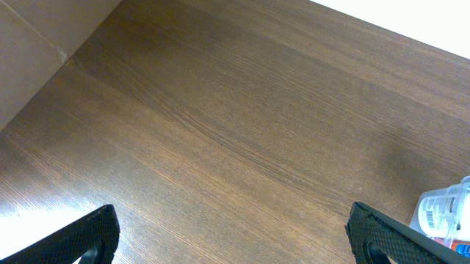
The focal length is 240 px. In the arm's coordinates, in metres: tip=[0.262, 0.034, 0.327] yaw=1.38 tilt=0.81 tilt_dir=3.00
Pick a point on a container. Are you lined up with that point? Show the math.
Container: pixel (441, 216)
Spot straight below the gripper: (243, 219)
Error right in the picture ≈ 0.288 m
Error up in the picture ≈ 0.005 m
Picture right, in the arm's axes = (cos(yaw), sin(yaw)) = (cos(1.38), sin(1.38)) = (0.190, 0.982)
Picture up, in the arm's axes = (-sin(yaw), cos(yaw)) = (-0.982, 0.190)
Move = error right × picture right + error up × picture up = 0.288 × (0.190, 0.982) + 0.005 × (-0.982, 0.190) = (0.050, 0.284) m
New position = tip + move = (0.262, 0.034) + (0.050, 0.284) = (0.312, 0.318) m
Distance to move = √(0.050² + 0.284²) = 0.288 m
Lined up (within 0.02 m)? 0.288 ≥ 0.02, so no
